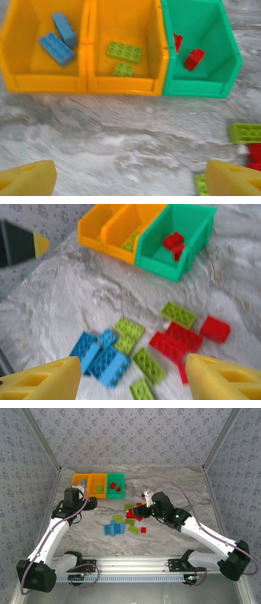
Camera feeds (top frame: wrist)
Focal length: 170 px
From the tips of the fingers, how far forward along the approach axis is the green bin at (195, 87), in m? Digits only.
0.203
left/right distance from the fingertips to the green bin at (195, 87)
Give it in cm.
right: 11.0
